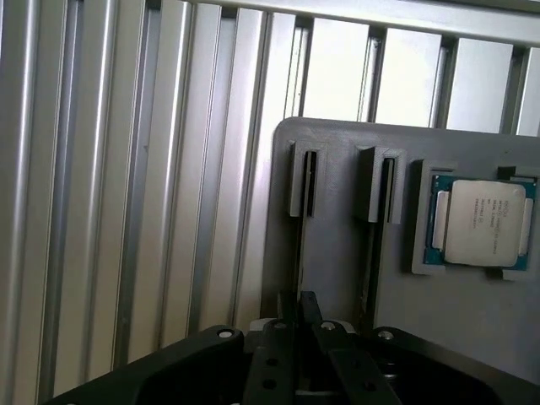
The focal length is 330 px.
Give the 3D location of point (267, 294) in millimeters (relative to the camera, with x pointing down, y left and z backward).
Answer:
(48, 1, -183)

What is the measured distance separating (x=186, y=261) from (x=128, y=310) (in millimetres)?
45

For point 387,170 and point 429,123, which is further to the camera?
point 429,123

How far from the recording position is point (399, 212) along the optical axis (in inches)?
6.01

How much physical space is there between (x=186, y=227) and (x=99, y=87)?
3.48 inches

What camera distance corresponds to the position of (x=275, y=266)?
181 mm

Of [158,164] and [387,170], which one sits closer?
[387,170]

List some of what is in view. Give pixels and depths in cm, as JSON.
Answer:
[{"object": "ram", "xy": [298, 253], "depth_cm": 16.7}, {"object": "CPU chip", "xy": [477, 221], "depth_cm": 16.3}, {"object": "slotted bracket", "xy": [305, 181], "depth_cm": 15.5}, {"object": "grey holder plate", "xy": [337, 244], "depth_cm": 17.7}]

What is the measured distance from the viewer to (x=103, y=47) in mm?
175

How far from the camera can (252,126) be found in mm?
180

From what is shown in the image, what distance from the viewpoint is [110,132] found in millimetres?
178

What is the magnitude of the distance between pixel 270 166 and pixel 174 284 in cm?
8.4

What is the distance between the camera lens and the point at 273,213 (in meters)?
0.18

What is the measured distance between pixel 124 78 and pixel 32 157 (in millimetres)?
66

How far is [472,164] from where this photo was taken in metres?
0.17

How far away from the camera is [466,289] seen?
179 mm

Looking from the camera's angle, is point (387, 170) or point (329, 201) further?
point (329, 201)

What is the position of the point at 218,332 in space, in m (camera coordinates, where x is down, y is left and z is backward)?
(0.039, 0.016, -0.104)
